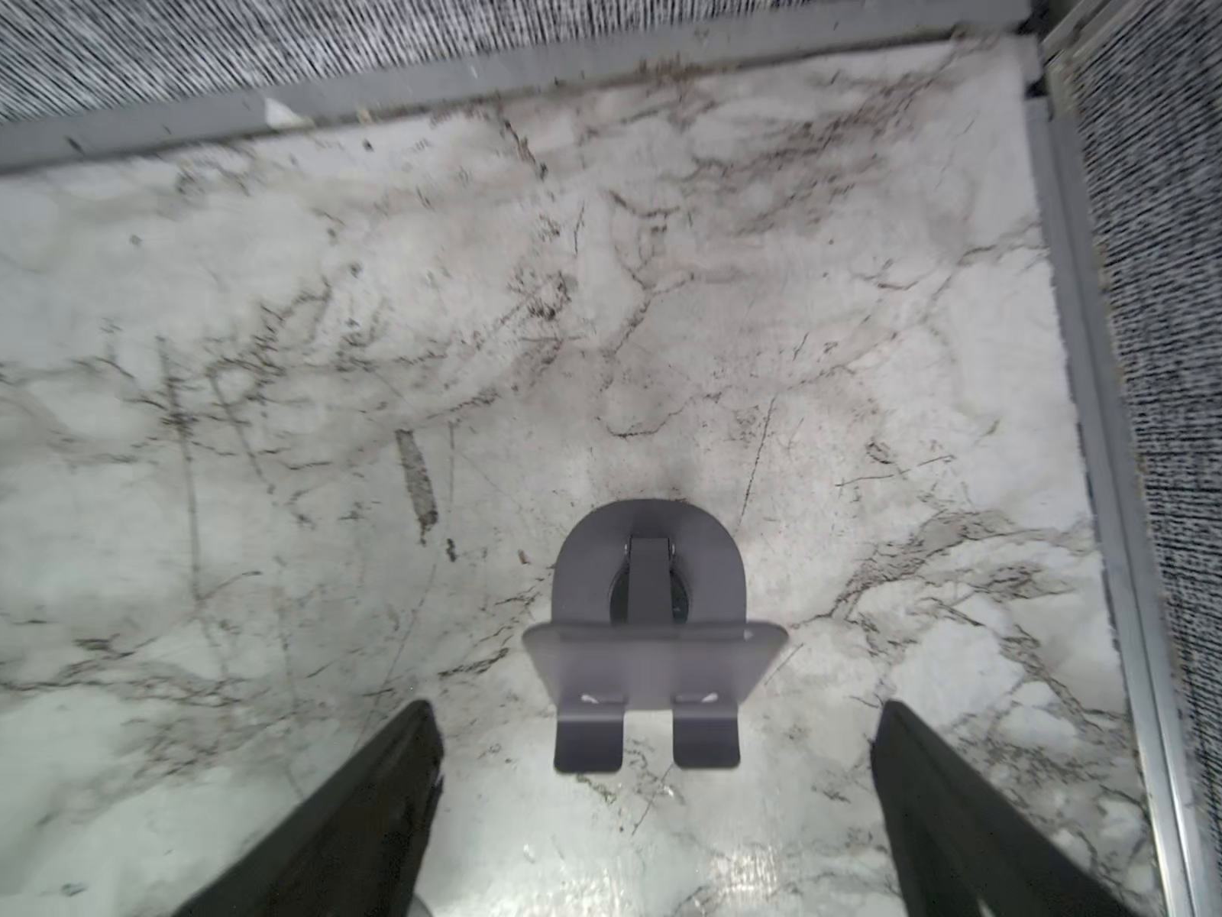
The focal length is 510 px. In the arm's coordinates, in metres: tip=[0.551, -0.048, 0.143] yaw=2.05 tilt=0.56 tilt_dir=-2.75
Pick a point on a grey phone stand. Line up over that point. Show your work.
Grey phone stand: pixel (648, 638)
Where the gripper would land: (660, 679)
Offset right in the image ≈ -0.003 m
Offset up in the image ≈ 0.014 m
Image right, in the arm's axes = (cos(yaw), sin(yaw)) = (cos(2.05), sin(2.05)) = (-0.461, 0.887)
Image up, in the arm's axes = (-sin(yaw), cos(yaw)) = (-0.887, -0.461)
Move = offset right × image right + offset up × image up = -0.003 × (-0.461, 0.887) + 0.014 × (-0.887, -0.461) = (-0.011, -0.009) m
Target = tip + move = (0.551, -0.048) + (-0.011, -0.009) = (0.540, -0.057) m
Distance to move = √((-0.011)² + (-0.009)²) = 0.014 m
Lined up already (within 0.02 m)? 0.014 < 0.02, so yes
